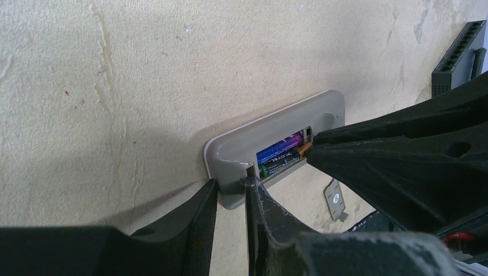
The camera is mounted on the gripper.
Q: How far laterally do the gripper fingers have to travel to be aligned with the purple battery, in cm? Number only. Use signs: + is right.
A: 4.0
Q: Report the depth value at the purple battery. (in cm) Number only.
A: 17.2
